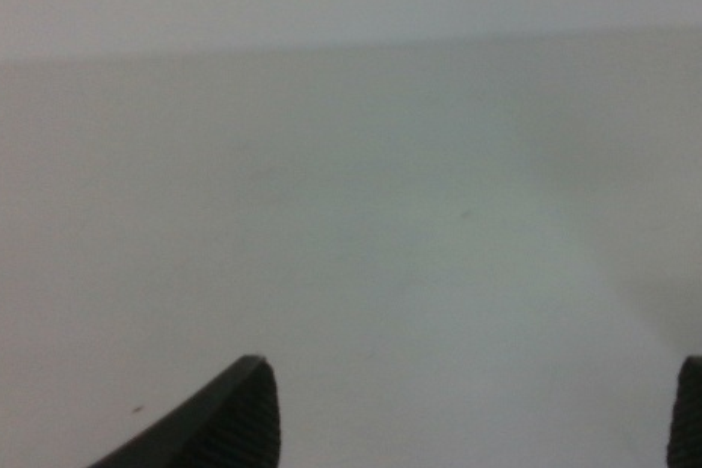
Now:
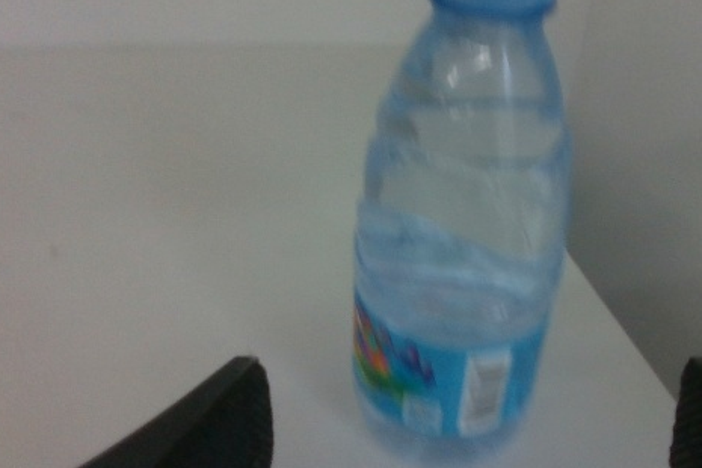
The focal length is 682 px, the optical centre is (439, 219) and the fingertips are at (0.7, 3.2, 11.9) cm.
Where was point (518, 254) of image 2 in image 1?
out of view
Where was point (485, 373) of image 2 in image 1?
out of view
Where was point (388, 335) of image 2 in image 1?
out of view
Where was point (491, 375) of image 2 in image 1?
out of view
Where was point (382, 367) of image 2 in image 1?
out of view
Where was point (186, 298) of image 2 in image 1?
[568, 258]
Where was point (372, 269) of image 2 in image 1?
out of view
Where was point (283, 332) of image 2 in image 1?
[652, 295]
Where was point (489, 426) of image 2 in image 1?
out of view
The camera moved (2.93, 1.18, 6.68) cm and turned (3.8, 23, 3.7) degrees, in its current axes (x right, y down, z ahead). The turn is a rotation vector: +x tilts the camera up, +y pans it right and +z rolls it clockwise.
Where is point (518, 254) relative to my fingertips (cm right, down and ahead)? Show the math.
In image 1: out of view, so can't triangulate
Depth by eye ≈ 18.2 cm
Right of the camera = (x - centre x) × depth / focal length = (518 - 439) × 18.2 / 682 = 2.1 cm
Down from the camera = (y - centre y) × depth / focal length = (254 - 219) × 18.2 / 682 = 0.9 cm
From the fingertips = (right, down, depth) - fingertips = (2.1, 0.9, 18.2) - (0.7, 3.2, 11.9) = (1.4, -2.3, 6.3) cm
Between the fingers? no
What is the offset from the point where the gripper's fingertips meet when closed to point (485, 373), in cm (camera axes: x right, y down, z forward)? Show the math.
In image 1: out of view, so can't triangulate
Depth by eye ≈ 19.9 cm
Right of the camera = (x - centre x) × depth / focal length = (485 - 439) × 19.9 / 682 = 1.3 cm
Down from the camera = (y - centre y) × depth / focal length = (373 - 219) × 19.9 / 682 = 4.5 cm
From the fingertips = (right, down, depth) - fingertips = (1.3, 4.5, 19.9) - (0.7, 3.2, 11.9) = (0.6, 1.3, 8.0) cm
Between the fingers? no
